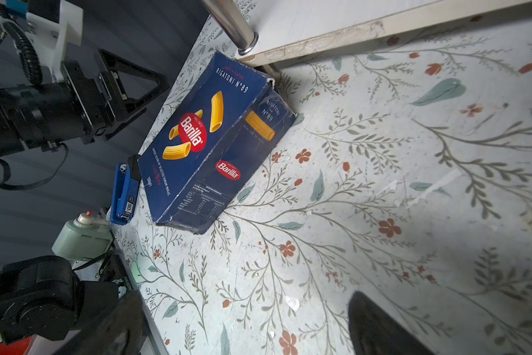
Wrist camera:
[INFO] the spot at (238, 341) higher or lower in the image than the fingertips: Lower.
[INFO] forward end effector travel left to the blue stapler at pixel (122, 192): 33.5 cm.
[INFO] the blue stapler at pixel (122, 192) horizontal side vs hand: Left.
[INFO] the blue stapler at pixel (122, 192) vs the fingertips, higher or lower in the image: Higher.
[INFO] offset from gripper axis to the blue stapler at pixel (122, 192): 25.5 cm left and 13.1 cm down.
